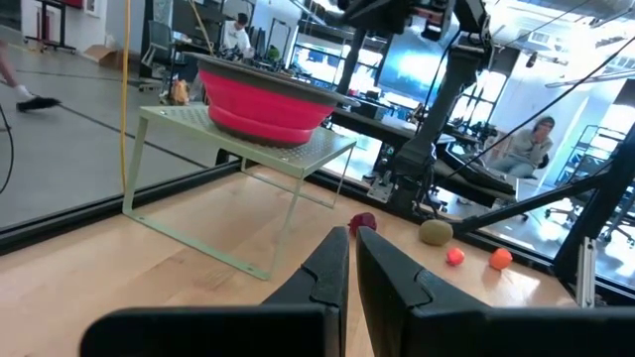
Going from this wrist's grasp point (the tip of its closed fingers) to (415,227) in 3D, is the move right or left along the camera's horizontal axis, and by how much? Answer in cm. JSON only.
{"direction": "right", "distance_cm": 20.1}

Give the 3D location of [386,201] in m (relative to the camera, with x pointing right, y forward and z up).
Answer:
(0.155, 0.754, -0.047)

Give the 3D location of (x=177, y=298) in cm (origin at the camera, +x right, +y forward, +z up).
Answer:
(-14.5, 32.5, -11.9)

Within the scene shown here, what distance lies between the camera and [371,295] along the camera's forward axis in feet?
0.28

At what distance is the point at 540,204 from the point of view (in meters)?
0.66

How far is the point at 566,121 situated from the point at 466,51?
172.74 inches

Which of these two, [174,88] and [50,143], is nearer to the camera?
[50,143]

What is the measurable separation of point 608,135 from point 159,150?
16.601ft

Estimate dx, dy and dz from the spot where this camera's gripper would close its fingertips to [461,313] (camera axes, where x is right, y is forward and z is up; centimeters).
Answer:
(0.9, -6.7, 0.2)

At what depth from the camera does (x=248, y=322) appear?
3.5cm

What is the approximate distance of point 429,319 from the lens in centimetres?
5.2

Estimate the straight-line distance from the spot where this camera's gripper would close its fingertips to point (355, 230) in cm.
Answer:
46.8

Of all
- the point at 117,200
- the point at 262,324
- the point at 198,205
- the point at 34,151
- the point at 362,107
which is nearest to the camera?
the point at 262,324

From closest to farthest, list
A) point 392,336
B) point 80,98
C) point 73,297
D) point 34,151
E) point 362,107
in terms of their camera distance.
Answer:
point 392,336
point 73,297
point 362,107
point 34,151
point 80,98

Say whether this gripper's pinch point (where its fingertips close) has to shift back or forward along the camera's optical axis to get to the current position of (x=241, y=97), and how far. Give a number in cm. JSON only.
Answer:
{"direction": "forward", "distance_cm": 24.3}

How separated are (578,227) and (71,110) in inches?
161.06

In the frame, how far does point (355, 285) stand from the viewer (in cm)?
44.2

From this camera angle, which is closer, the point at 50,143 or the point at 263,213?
the point at 263,213

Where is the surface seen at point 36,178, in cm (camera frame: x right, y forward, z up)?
(-174.2, 195.1, 1.7)

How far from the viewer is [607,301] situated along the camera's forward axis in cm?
65.6

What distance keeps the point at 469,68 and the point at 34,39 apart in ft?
21.24

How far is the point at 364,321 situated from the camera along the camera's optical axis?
0.38m

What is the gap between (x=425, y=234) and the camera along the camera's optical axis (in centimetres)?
64.8

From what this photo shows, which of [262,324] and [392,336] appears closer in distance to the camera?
[262,324]

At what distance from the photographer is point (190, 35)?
3636 millimetres

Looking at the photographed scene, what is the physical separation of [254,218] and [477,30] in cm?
56.5

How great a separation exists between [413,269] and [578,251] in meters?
0.77
